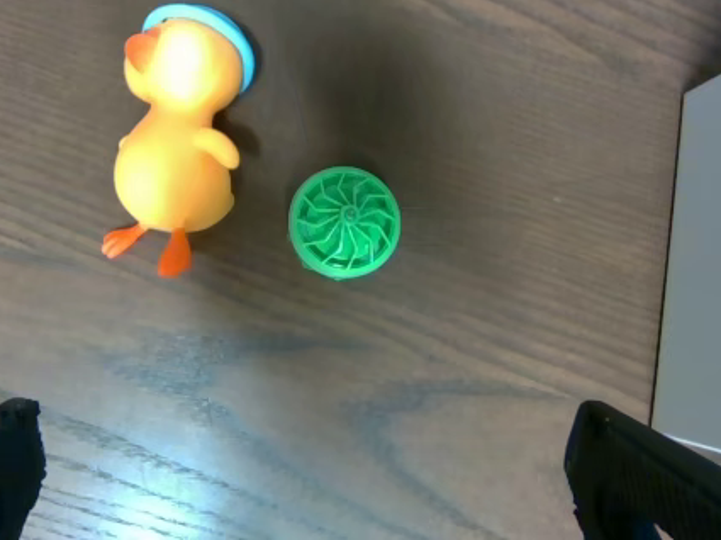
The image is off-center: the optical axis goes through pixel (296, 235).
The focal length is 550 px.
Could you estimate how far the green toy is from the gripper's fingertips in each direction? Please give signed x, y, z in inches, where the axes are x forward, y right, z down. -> (6.1, 0.9, -1.8)
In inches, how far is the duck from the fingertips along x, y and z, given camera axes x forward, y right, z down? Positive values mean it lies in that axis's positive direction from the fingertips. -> (5.5, -1.8, -4.3)
